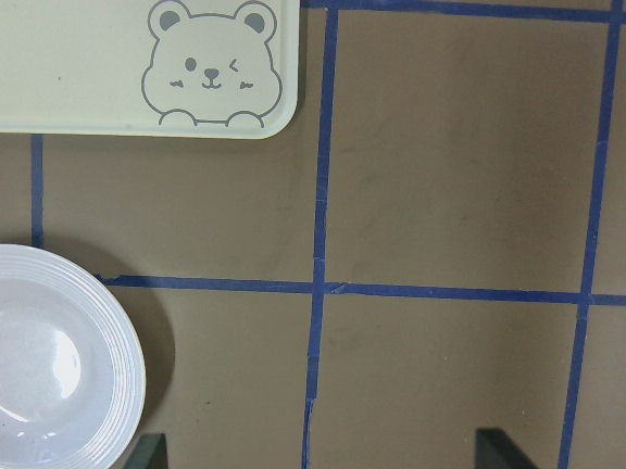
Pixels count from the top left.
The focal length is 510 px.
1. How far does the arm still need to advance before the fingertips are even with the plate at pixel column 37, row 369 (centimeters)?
28.0 centimeters.
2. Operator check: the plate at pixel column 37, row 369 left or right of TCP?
Left.
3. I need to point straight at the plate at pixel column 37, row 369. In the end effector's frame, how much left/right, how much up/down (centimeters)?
Left: 22.8 centimeters, down: 7.0 centimeters.
